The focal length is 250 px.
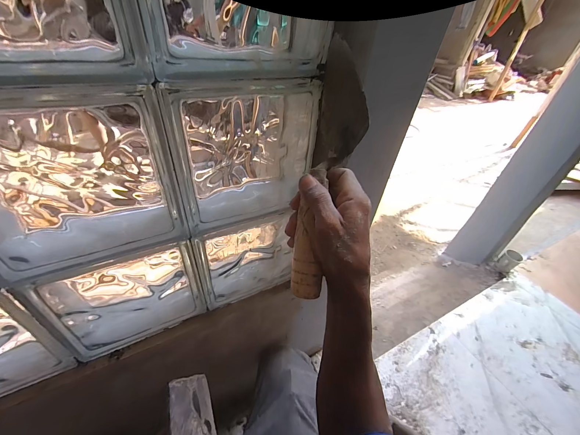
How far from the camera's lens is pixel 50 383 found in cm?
35.9

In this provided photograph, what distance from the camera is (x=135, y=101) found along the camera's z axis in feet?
0.761

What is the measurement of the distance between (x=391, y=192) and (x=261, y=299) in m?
2.034

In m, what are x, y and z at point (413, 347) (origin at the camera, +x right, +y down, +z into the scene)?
(0.444, 0.465, 0.907)

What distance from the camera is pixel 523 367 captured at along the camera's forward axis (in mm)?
895

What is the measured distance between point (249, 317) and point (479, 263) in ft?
4.254

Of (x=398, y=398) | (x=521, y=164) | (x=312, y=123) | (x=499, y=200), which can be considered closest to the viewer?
(x=312, y=123)

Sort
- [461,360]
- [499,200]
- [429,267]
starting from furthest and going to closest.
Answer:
[429,267], [499,200], [461,360]

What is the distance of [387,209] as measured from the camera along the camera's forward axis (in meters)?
2.171

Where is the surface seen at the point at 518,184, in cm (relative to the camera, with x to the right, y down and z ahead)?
(94.2, -13.4, 104.2)

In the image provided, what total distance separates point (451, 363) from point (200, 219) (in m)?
1.010

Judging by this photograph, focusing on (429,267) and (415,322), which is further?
(429,267)

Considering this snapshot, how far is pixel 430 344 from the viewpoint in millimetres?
916

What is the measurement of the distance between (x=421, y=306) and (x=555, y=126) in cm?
81.9

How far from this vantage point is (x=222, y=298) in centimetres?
45.6

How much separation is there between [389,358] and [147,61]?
101.8 centimetres

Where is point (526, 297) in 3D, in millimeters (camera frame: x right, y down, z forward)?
(1072, 362, 1145)

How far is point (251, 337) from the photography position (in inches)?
20.88

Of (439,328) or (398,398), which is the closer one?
(398,398)

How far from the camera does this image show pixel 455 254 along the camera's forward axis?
1.359 m

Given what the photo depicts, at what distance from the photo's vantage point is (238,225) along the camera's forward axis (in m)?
0.374

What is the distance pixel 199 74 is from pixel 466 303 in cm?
128.8
